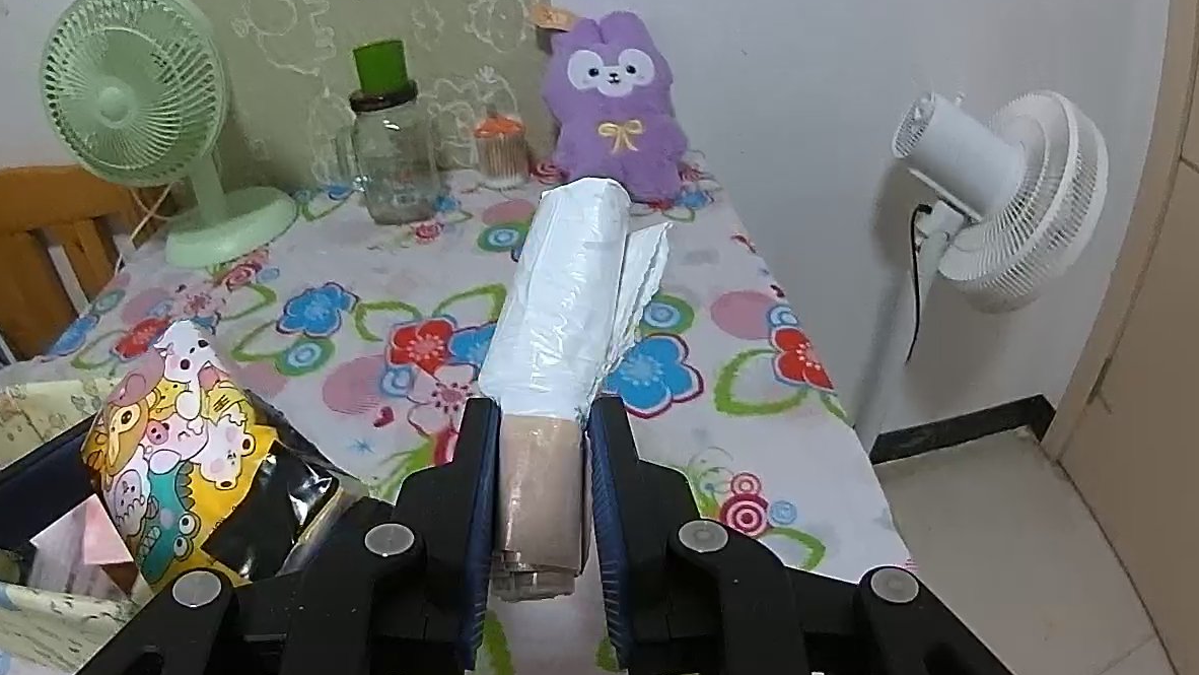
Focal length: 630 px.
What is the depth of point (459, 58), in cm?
71.5
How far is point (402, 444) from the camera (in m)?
0.383
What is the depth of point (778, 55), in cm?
71.0
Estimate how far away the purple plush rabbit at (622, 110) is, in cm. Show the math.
Physical span ≈ 12.1 cm
Edges: (559, 122), (671, 101)
Apparent span = sqrt((671 - 559)^2 + (122 - 101)^2) = 114 px
Depth = focal length * physical span / apparent span = 630 * 12.1 / 114 = 66.9 cm
